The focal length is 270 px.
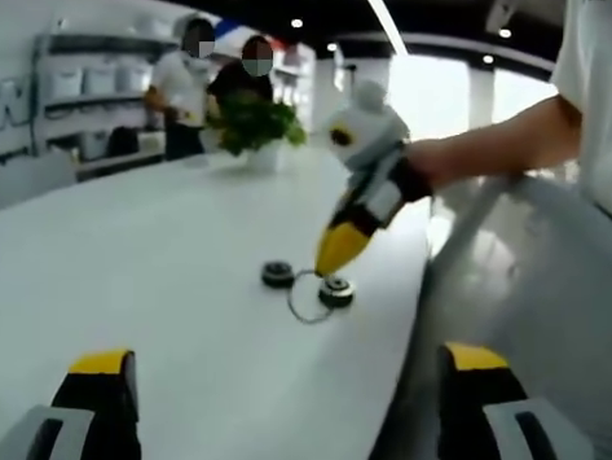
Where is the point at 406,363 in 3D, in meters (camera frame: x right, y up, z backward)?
(0.109, -0.140, -0.253)

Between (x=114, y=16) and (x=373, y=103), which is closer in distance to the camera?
(x=373, y=103)

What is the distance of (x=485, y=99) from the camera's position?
3.906 meters

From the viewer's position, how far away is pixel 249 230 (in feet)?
1.630

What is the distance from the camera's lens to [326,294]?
1.000ft

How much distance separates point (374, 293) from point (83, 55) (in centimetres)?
293.7

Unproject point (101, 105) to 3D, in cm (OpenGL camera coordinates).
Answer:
(-194.8, 120.4, -190.7)

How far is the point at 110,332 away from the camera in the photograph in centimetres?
22.0

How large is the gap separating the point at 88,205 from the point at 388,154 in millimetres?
752

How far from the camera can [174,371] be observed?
19.7 centimetres

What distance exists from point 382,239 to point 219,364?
369 millimetres

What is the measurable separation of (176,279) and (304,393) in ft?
0.743

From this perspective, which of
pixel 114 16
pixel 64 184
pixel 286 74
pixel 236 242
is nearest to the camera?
pixel 236 242

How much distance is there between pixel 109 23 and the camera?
1.624 m

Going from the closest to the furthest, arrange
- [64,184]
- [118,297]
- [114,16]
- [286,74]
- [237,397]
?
[237,397] → [118,297] → [64,184] → [114,16] → [286,74]

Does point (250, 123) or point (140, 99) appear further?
point (140, 99)

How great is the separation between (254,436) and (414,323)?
0.689ft

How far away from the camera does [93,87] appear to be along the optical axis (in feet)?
4.574

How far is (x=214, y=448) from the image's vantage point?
138 mm

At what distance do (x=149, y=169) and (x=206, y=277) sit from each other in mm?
959

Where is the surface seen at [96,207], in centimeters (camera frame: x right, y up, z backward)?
(-54.5, 5.5, -56.5)

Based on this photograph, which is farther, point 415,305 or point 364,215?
point 415,305

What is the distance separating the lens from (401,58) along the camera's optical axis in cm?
441.7
